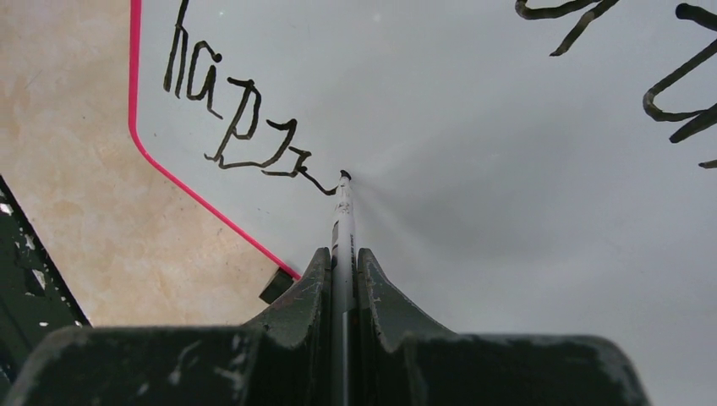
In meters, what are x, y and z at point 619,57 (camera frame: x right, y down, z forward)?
(0.083, -0.047, 0.115)

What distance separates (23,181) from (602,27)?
390mm

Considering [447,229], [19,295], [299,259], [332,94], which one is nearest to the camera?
[332,94]

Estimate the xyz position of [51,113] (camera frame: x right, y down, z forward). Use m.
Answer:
(-0.248, -0.074, 0.292)

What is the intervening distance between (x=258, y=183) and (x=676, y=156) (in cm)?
20.0

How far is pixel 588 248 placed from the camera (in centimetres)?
16.1

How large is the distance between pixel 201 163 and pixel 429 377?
0.786 feet

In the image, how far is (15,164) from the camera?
29.0 centimetres

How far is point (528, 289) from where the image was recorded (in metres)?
0.191

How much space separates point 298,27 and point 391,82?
0.047 m

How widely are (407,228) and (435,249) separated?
0.020 metres

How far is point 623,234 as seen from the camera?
0.492 ft

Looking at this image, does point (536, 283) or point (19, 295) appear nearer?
point (536, 283)

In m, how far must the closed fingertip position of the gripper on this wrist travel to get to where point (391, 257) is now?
0.077

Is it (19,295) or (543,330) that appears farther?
(19,295)

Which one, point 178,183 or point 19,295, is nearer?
point 178,183

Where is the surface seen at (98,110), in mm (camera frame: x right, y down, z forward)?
(-212, -78, 294)

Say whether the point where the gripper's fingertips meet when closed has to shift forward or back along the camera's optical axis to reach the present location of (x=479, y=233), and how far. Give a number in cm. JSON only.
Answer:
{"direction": "forward", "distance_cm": 3.4}

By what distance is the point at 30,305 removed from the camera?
287mm

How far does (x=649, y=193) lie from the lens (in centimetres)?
13.5

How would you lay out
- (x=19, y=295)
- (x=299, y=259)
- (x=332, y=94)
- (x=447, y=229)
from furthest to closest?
(x=19, y=295) > (x=299, y=259) > (x=447, y=229) > (x=332, y=94)

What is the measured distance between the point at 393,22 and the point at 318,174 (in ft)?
0.291

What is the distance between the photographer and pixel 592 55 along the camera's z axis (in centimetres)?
11.8

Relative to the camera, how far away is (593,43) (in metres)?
0.116

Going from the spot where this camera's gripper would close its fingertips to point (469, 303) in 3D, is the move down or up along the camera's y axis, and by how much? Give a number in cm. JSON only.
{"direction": "down", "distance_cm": 3.7}

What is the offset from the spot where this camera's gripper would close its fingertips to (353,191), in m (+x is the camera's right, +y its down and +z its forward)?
(0.001, -0.028, 0.050)

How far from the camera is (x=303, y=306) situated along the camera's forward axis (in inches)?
3.43
